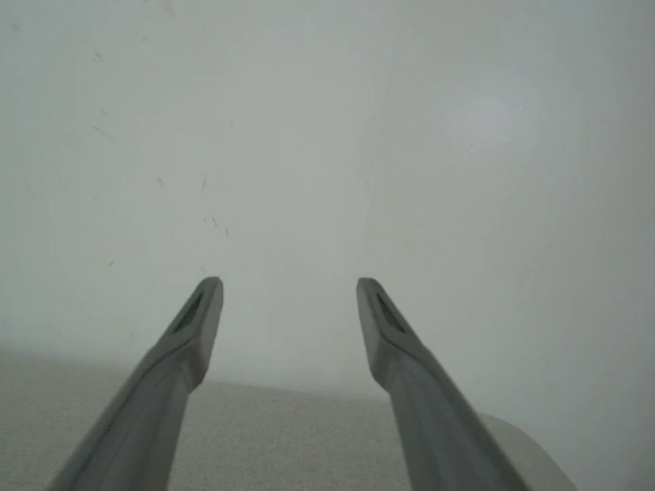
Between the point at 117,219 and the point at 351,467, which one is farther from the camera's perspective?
the point at 117,219

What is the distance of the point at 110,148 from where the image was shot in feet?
1.353

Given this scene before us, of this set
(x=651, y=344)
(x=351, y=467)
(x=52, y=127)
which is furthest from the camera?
(x=651, y=344)

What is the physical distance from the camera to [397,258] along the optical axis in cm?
48.4

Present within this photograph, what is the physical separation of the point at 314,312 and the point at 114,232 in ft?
1.017

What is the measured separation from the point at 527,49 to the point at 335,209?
29.3 centimetres

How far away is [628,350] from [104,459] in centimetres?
69.5

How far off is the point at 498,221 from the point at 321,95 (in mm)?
287

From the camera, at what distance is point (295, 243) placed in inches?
18.41

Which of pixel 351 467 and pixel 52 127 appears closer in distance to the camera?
pixel 351 467

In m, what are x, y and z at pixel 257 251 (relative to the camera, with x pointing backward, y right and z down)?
(-0.468, -0.099, 0.009)

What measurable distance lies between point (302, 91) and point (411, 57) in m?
0.135

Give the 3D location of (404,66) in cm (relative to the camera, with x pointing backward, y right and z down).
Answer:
(-41.2, 9.2, -21.6)

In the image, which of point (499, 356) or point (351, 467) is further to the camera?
point (499, 356)

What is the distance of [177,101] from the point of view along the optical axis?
1.325ft

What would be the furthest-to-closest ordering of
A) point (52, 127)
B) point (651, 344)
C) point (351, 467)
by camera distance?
point (651, 344), point (52, 127), point (351, 467)

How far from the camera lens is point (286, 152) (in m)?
0.430

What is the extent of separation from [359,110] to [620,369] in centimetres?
55.6

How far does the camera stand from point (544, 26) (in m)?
0.403

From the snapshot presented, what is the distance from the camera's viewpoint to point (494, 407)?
558 mm

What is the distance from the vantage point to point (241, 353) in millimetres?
513

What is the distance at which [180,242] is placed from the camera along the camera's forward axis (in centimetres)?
45.5

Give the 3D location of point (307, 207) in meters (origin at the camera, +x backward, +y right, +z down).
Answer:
(-0.452, -0.028, -0.051)
